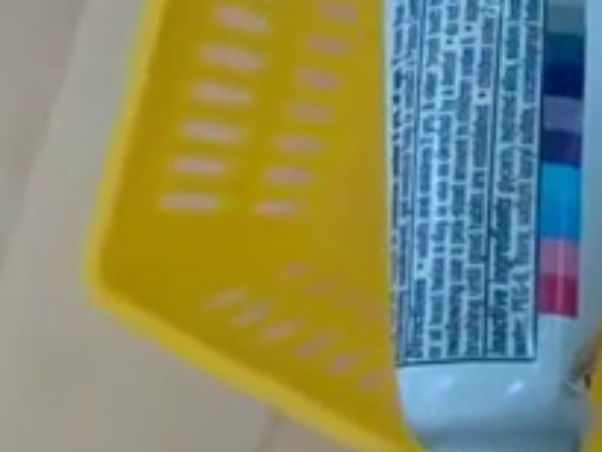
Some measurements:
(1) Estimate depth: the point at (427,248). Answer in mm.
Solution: 89 mm
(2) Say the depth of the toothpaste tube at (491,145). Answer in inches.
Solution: 3.5 in
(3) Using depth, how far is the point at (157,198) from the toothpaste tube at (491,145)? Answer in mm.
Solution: 102 mm
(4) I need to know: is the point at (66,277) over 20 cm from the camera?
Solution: yes
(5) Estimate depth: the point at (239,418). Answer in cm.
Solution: 23.6 cm
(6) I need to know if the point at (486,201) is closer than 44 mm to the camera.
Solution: no
